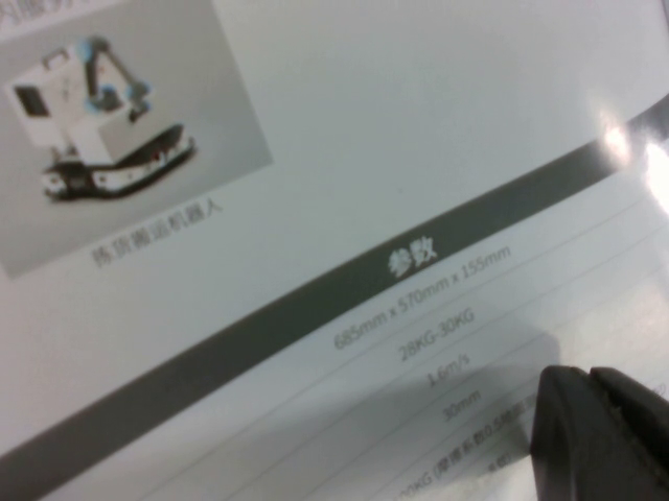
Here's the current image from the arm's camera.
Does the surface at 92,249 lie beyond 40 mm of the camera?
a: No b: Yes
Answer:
b: Yes
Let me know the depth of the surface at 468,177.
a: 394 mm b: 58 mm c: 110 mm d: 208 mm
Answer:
c: 110 mm
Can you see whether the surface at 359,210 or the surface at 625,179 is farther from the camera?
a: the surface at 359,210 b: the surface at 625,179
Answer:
b: the surface at 625,179
